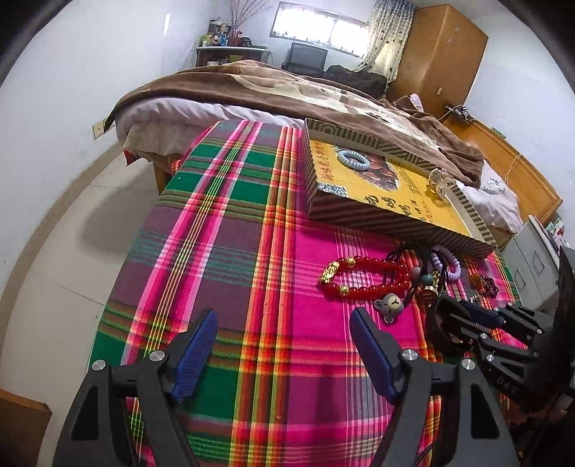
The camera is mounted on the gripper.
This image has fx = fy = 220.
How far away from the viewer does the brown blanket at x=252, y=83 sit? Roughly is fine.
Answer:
0.66m
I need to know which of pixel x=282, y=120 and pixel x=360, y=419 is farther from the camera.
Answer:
Pixel x=282, y=120
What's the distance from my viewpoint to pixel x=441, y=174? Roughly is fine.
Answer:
0.30m
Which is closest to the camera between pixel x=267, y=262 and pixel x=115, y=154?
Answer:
Pixel x=267, y=262
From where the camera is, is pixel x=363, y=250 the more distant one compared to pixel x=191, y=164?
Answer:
No
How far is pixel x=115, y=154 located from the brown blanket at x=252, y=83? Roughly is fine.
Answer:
1.06m
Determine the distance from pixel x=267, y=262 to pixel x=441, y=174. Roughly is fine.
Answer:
0.35m
